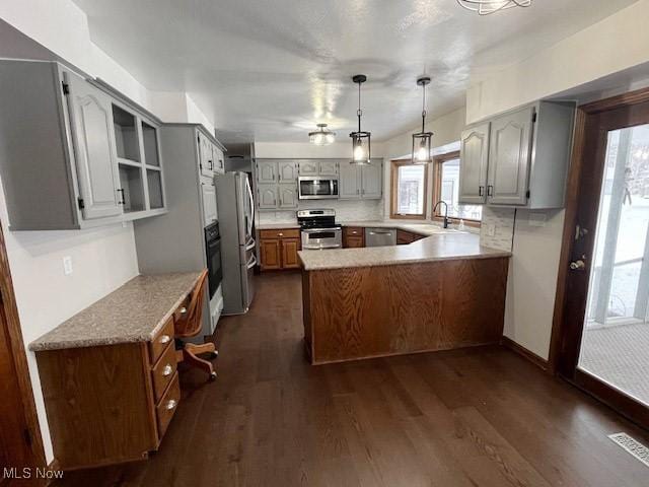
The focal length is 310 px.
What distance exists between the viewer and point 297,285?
4969 millimetres

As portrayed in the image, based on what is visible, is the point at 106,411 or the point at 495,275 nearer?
the point at 106,411

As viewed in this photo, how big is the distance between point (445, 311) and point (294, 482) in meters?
1.90

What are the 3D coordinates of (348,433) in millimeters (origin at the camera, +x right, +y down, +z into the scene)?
(145, 1159, 1907)

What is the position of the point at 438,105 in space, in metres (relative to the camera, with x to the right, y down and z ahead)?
(1.29, -1.56, 3.53)

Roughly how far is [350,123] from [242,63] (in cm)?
231

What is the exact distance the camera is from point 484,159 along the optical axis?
2.71 m

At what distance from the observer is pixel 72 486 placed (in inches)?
62.2

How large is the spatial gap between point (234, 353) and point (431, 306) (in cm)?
186

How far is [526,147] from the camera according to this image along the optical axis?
2.29 meters

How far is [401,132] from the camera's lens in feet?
16.6

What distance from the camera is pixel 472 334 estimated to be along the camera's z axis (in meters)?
2.96

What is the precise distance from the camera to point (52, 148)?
147 centimetres

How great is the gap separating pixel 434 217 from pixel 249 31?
401 cm

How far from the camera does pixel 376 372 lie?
2562 millimetres

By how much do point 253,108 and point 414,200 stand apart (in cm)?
326

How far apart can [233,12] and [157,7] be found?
1.27 feet

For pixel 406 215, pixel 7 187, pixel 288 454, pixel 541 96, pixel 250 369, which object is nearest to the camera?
pixel 7 187

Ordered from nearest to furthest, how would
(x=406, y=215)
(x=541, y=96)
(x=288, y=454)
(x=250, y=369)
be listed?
(x=288, y=454)
(x=541, y=96)
(x=250, y=369)
(x=406, y=215)

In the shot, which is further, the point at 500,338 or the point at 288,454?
the point at 500,338

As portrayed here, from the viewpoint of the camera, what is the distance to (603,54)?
1.81 meters

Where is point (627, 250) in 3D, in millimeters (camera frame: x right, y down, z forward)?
(2017, 44, 2084)

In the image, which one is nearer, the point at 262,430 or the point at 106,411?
the point at 106,411
